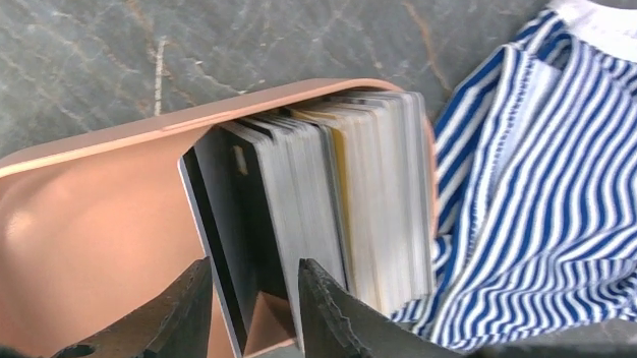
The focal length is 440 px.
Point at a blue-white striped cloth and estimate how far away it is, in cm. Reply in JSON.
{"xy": [565, 124], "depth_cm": 22.1}
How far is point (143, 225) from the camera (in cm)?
18.9
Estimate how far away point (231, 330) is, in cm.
16.4
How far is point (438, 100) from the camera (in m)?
0.228
